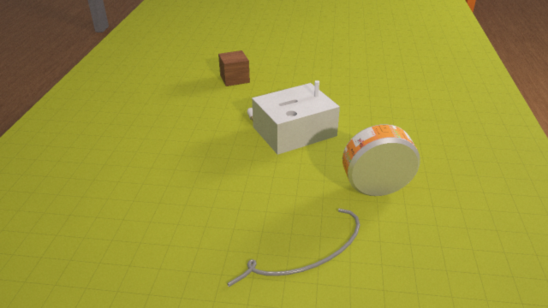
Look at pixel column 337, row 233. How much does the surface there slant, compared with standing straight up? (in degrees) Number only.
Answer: 90
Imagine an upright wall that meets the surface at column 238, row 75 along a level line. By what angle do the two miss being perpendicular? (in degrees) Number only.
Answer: 90
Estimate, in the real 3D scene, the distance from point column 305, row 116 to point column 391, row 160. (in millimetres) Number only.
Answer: 142
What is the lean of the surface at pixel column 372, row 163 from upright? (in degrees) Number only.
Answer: 0
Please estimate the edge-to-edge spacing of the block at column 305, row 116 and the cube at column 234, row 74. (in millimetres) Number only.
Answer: 127
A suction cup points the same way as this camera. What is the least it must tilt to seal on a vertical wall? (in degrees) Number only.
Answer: 36
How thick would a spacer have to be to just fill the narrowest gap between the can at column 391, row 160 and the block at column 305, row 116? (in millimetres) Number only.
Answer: 89
